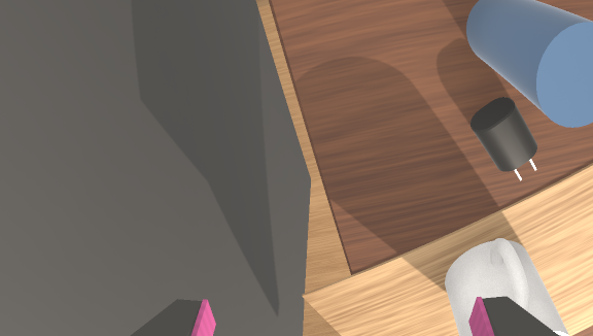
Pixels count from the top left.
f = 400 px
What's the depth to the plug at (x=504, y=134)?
212 millimeters
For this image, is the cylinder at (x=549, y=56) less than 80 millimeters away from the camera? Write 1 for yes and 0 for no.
0
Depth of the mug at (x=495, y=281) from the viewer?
252 millimeters
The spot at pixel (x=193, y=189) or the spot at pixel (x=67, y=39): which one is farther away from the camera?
the spot at pixel (x=193, y=189)
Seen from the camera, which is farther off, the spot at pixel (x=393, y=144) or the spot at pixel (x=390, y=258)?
the spot at pixel (x=390, y=258)
